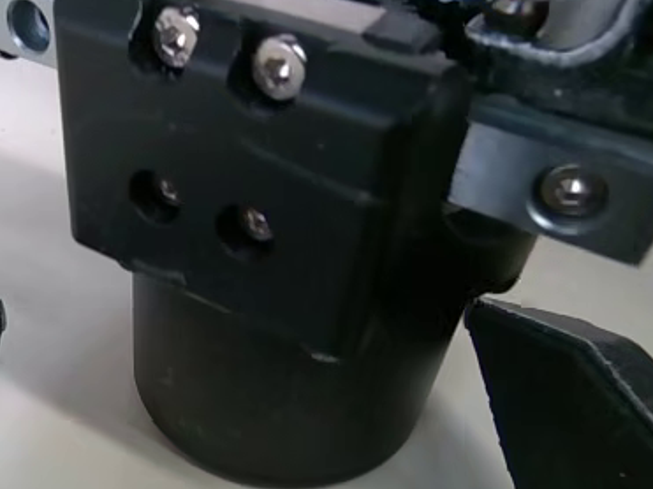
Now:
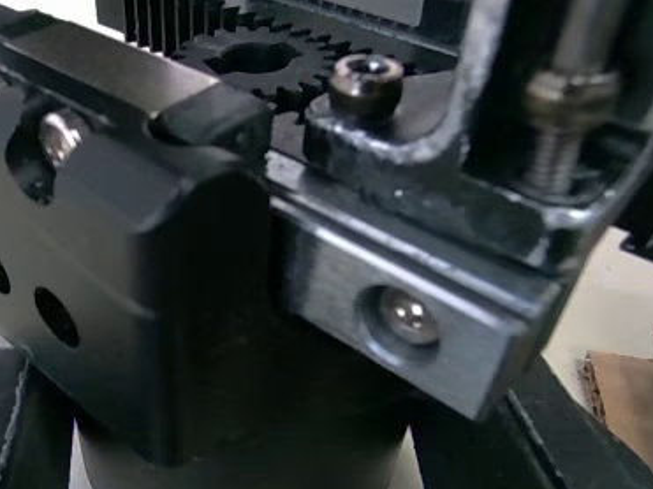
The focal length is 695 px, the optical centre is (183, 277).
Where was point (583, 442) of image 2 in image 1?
on the gripper
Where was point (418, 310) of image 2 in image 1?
moved
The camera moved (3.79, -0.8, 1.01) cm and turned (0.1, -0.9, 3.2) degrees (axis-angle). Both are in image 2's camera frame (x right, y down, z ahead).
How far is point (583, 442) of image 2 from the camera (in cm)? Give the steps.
Same point in image 1: it moves with the camera, so can't triangulate
Depth by eye ≈ 6.4 cm
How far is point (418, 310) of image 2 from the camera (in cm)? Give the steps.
Same point in image 1: it moved, so can't triangulate
Depth by eye ≈ 5.3 cm
